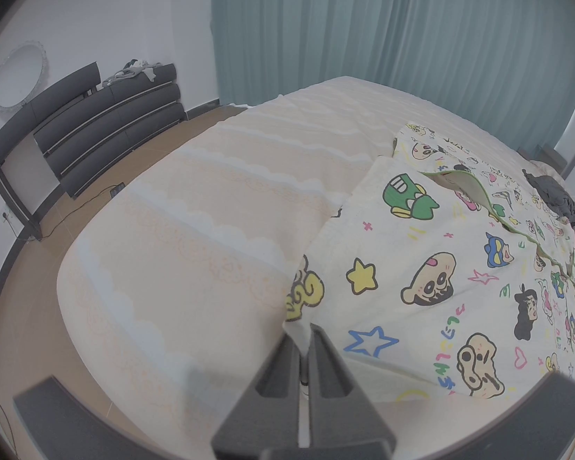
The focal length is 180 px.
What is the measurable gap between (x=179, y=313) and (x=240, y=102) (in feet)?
7.291

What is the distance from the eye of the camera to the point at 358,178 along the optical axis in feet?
0.558

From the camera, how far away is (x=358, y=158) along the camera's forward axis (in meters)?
0.197

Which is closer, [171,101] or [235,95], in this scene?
[171,101]

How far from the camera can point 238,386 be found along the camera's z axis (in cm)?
6.6

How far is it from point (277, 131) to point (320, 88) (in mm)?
418

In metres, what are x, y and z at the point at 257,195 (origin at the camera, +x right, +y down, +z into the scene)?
(-0.025, -0.029, 0.149)

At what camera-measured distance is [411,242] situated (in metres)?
0.107

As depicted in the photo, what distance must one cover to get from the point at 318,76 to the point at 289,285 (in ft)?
5.725

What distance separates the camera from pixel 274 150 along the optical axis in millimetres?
202

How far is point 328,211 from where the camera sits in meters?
0.138

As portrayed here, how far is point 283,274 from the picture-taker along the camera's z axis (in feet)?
0.341

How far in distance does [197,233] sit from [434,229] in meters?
0.174

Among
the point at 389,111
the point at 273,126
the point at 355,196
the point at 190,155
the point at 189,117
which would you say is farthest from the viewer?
the point at 189,117

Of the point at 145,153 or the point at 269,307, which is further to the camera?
the point at 145,153

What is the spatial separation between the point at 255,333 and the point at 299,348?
26mm

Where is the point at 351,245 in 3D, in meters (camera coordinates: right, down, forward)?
(0.041, 0.010, 0.111)

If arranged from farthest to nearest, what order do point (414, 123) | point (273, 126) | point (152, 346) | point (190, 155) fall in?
point (414, 123) > point (273, 126) > point (190, 155) > point (152, 346)

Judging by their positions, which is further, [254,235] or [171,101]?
[171,101]

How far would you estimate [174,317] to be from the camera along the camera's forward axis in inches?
3.32

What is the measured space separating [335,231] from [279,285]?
2.05 inches

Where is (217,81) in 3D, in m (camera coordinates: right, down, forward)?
(-0.789, -1.604, 1.572)

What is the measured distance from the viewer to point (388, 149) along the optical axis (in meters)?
0.217
